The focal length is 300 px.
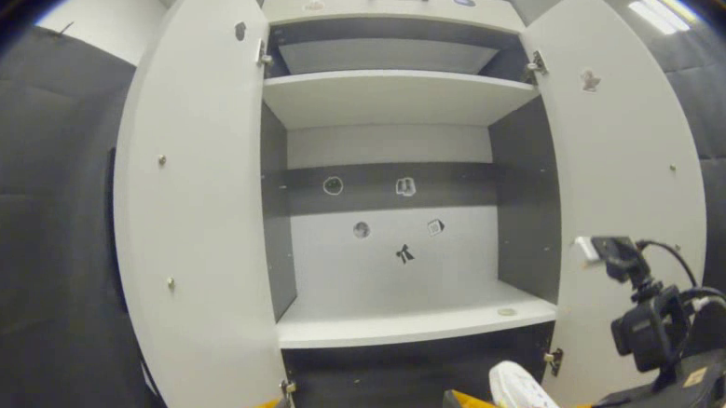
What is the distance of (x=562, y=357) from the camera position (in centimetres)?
23.2

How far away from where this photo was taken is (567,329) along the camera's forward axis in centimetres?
23.7

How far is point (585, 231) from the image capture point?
0.230 metres

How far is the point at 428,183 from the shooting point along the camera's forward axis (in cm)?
41.9

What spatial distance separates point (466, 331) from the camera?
24.0 cm

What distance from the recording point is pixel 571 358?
217mm
